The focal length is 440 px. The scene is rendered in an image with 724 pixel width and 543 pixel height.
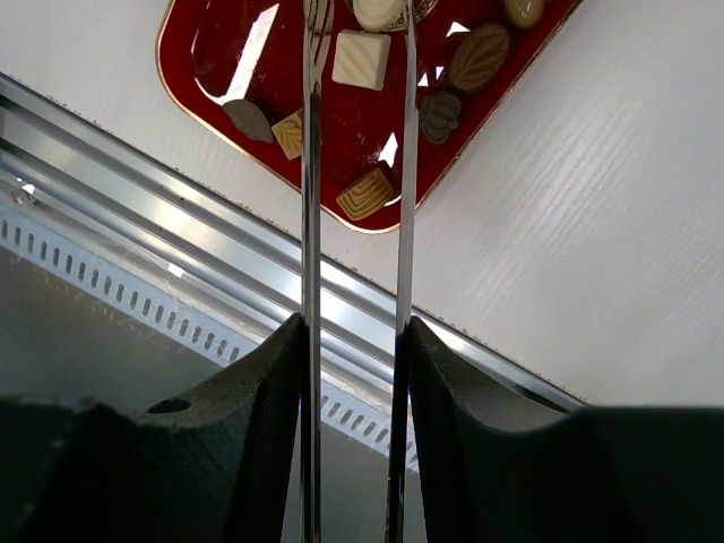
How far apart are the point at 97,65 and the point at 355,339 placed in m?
0.239

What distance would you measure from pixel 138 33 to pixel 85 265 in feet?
0.572

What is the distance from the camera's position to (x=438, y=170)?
0.236m

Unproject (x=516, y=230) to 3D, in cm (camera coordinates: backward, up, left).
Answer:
(-26.1, 2.4, -9.0)

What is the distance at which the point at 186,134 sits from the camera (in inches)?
10.79

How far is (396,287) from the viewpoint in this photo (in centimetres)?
29.2

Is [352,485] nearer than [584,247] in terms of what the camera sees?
No

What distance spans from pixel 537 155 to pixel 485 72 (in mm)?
56

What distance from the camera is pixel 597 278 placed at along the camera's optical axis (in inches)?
10.41

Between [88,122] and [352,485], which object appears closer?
[88,122]

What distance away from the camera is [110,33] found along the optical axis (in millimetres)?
256

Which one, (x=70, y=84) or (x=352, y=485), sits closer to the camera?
(x=70, y=84)

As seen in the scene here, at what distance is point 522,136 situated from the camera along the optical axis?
0.782 ft

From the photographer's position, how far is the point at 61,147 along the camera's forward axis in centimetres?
29.4

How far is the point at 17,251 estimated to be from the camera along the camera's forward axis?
1.112ft

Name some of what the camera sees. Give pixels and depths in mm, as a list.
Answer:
- aluminium rail [226,260]: 308 mm

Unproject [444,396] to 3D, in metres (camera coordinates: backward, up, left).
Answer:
(-0.084, -0.024, -0.015)

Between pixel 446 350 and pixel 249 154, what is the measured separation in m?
0.184
